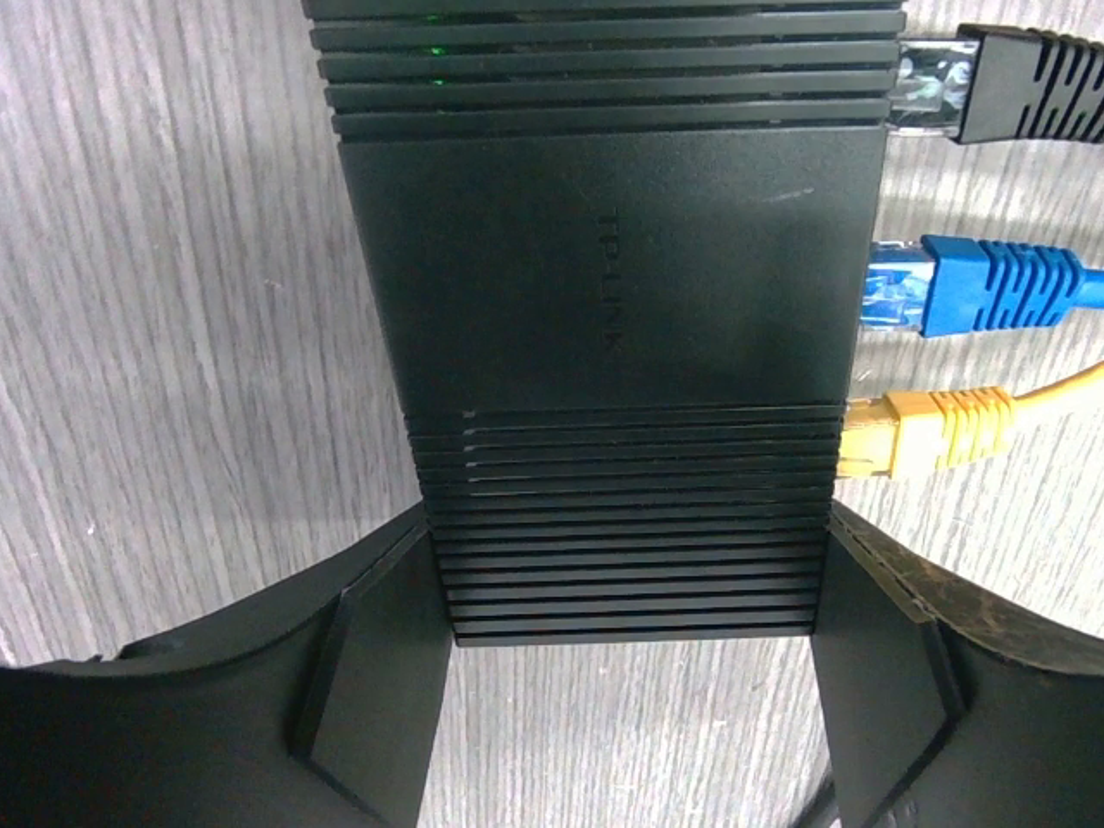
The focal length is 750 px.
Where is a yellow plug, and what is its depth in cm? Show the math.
Location: (918, 432)
Opposite edges: (924, 392), (927, 472)
Size in the image = √((927 − 924)² + (472 − 392)²) = 80 px
True size ≈ 1.4 cm
Distance = focal length × true size ÷ size in the image = 750 × 1.4 ÷ 80 = 13.1 cm
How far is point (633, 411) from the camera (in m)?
0.11
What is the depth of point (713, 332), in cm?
10.1
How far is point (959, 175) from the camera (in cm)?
13.2
